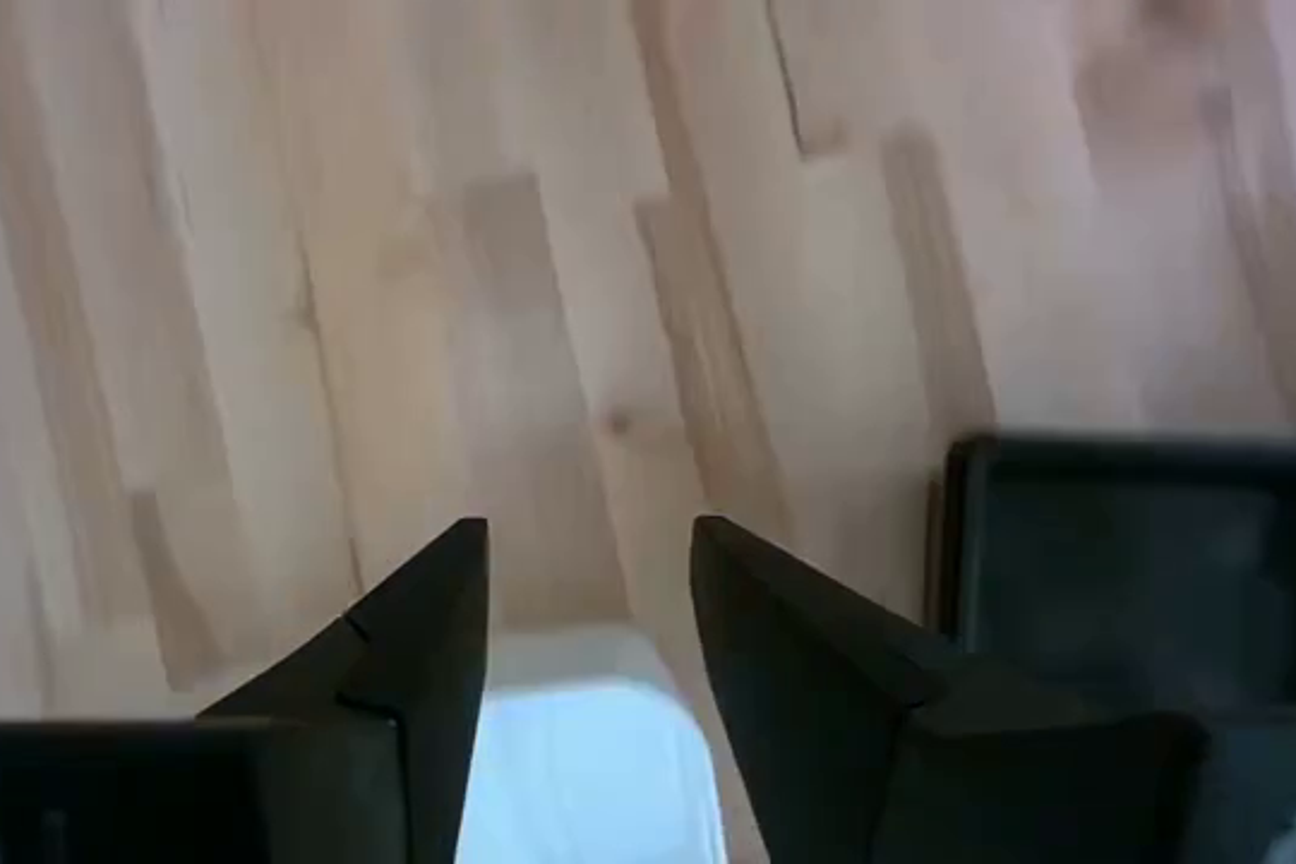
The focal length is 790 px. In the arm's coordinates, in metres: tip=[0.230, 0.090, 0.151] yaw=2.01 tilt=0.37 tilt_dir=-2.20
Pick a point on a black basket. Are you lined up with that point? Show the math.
Black basket: at (1117, 577)
Spot straight below the gripper: (654, 462)
Gap right in the picture ≈ 0.149 m
Gap up in the picture ≈ -0.033 m
Picture right, in the arm's axes = (cos(yaw), sin(yaw)) = (cos(2.01), sin(2.01)) = (-0.425, 0.905)
Picture up, in the arm's axes = (-sin(yaw), cos(yaw)) = (-0.905, -0.425)
Move = gap right × picture right + gap up × picture up = 0.149 × (-0.425, 0.905) + (-0.033) × (-0.905, -0.425) = (-0.033, 0.149) m
New position = tip + move = (0.230, 0.090) + (-0.033, 0.149) = (0.197, 0.239) m
Length of the move = √((-0.033)² + 0.149²) = 0.153 m
Lined up (within 0.02 m)? 0.153 ≥ 0.02, so no
